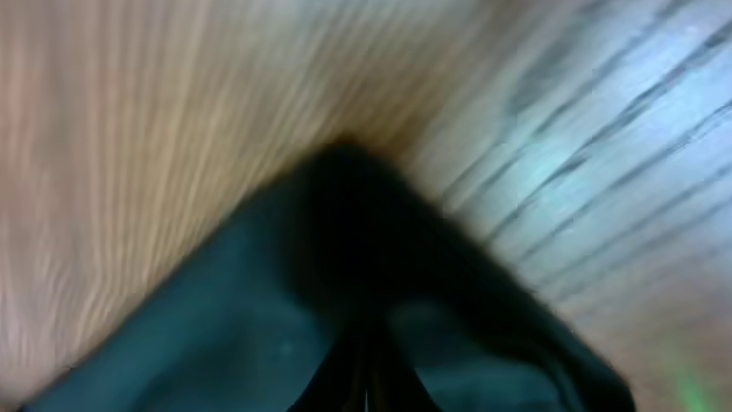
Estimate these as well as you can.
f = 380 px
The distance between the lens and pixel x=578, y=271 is 4.0 inches.
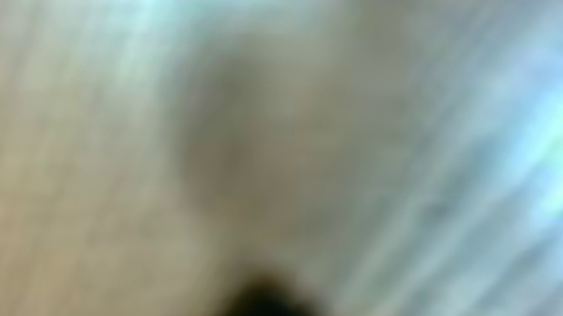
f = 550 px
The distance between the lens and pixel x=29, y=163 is 5.3 inches.
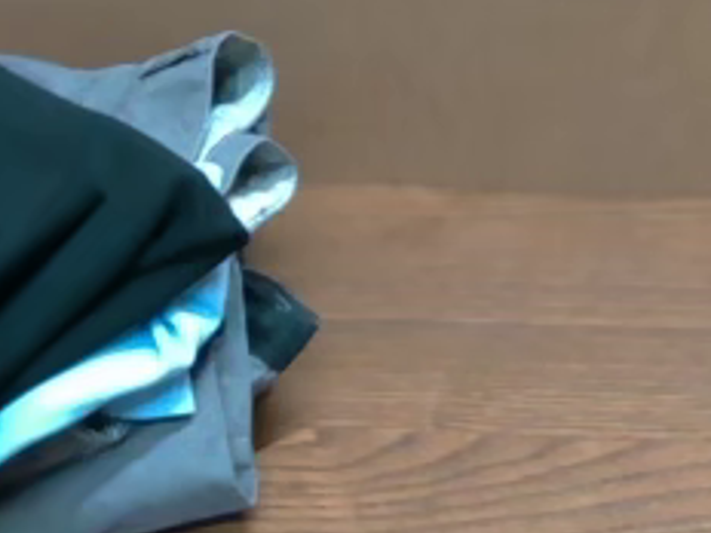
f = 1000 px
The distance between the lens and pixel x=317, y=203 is 23.8 inches.
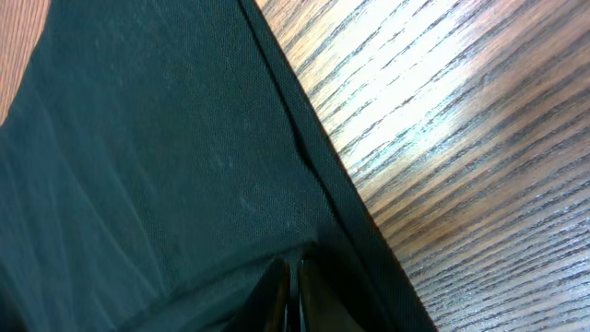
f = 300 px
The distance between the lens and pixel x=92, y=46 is 6.5 inches.
